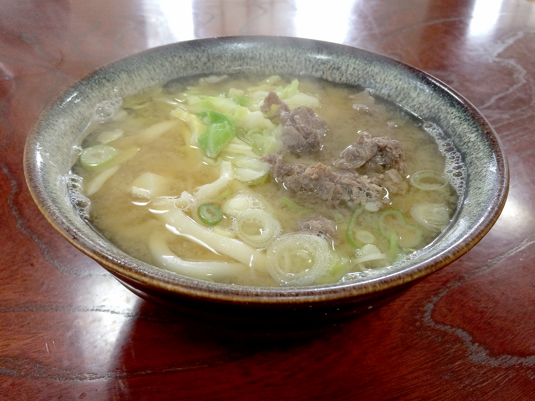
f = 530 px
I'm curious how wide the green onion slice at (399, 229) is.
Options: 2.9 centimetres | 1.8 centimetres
1.8 centimetres
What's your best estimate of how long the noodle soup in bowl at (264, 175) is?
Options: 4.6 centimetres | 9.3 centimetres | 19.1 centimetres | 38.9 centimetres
19.1 centimetres
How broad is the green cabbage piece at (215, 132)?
1.4 centimetres
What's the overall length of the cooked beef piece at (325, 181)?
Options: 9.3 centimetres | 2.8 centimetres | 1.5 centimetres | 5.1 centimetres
5.1 centimetres
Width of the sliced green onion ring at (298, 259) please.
2.2 centimetres
